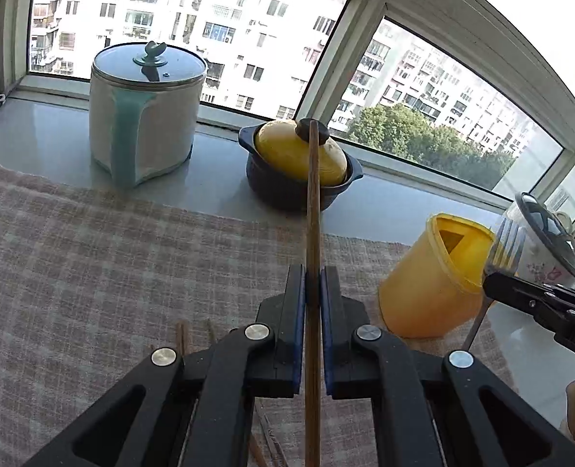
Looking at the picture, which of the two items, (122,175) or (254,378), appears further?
(122,175)

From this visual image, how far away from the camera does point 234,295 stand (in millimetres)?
330

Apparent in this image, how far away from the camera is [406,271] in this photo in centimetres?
34.0

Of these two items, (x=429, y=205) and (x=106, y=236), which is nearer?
(x=106, y=236)

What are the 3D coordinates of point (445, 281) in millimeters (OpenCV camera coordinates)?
(159, 52, 273)

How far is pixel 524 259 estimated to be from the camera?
0.46 m

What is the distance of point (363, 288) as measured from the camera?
39.9 cm

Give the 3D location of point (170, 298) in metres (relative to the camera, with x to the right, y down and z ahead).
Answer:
(-0.125, 0.072, 0.298)

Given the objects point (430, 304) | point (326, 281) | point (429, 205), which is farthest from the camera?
point (429, 205)

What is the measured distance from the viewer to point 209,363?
7.4cm

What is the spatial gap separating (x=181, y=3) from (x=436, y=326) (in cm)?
63.4

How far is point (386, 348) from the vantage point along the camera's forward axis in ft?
0.24

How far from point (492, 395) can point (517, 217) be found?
62.4 cm

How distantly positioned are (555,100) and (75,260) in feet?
3.29

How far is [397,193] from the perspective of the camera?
0.61 meters

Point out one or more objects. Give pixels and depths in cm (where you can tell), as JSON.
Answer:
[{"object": "fork", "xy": [506, 246]}, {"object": "white floral jar", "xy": [547, 246], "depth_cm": 41.7}, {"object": "long brown chopstick", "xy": [313, 207], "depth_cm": 13.9}]

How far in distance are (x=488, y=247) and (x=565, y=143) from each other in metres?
0.72

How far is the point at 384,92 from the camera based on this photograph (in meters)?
0.54
